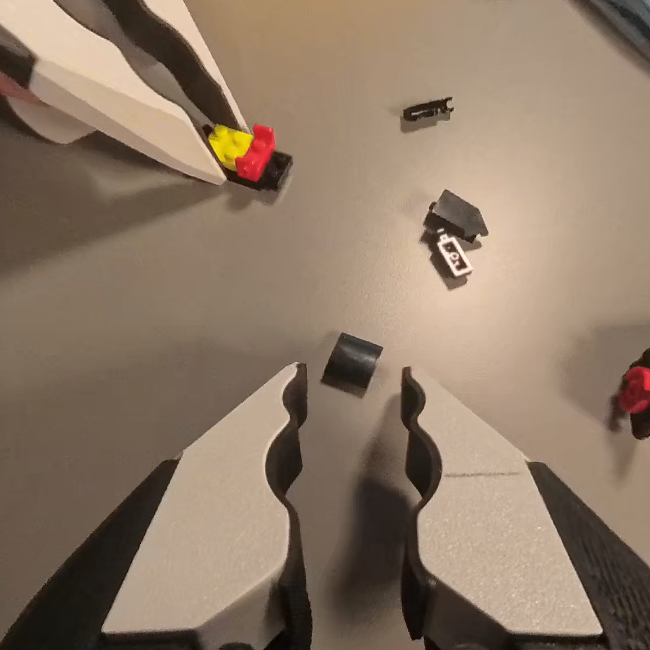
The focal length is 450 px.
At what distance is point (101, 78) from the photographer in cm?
16.3

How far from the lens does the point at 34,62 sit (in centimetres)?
15.3

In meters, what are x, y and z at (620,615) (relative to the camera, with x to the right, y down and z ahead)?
(0.042, 0.041, 0.055)

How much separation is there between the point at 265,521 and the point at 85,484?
9.3 cm

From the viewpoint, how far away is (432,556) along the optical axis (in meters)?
0.07

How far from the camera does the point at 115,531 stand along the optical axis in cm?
7.6

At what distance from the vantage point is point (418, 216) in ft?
0.64

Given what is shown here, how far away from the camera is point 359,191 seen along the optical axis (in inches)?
7.88

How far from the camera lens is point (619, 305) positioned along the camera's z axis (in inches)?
6.87

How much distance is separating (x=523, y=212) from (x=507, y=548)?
0.531 ft

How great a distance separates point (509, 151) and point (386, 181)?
5.8cm

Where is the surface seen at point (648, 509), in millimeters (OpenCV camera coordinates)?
(109, 62, 136)

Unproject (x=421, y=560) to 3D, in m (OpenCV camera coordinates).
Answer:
(0.016, 0.038, 0.066)

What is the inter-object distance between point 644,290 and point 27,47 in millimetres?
221

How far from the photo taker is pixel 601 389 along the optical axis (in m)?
0.16

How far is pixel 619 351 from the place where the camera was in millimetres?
165
